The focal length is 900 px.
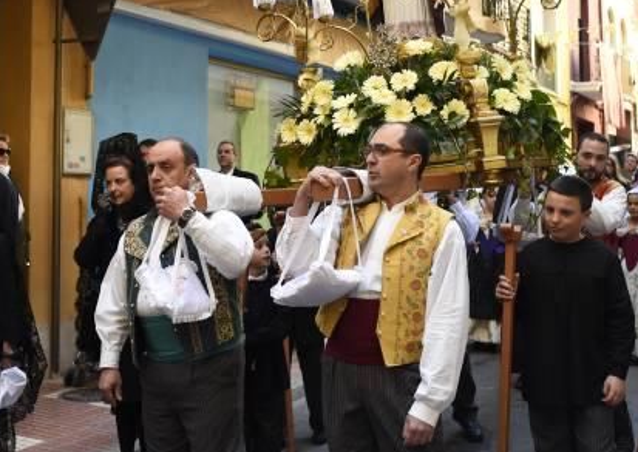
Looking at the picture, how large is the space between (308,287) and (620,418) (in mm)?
3344

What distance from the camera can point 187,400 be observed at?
12.1 feet

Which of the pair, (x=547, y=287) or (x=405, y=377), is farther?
(x=547, y=287)

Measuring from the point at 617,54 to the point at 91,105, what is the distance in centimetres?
2445

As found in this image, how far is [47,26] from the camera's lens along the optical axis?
8057mm

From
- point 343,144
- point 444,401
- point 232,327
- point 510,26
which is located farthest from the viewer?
point 510,26

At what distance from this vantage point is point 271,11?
18.6 feet

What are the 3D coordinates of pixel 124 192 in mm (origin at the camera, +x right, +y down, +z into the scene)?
(-942, -164, 4294)

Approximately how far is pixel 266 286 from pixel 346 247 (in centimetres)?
172

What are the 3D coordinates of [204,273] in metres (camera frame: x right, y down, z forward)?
(-0.48, 0.20, 3.73)

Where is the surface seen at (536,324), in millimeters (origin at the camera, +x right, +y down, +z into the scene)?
(1015, 461, 4385)

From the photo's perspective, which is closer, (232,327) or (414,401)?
(414,401)

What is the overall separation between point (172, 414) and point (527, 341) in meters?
1.72

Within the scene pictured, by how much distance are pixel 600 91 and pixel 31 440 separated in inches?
884

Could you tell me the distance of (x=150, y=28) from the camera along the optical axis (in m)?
9.43

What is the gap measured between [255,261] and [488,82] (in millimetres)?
1654

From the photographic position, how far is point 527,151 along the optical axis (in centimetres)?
479

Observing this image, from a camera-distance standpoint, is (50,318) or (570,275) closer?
(570,275)

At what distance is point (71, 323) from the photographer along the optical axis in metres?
8.31

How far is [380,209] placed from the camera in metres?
3.57

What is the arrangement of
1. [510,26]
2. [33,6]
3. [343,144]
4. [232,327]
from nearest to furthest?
[232,327]
[343,144]
[510,26]
[33,6]

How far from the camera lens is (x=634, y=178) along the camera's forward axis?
35.1ft

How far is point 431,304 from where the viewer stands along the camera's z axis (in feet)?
10.8
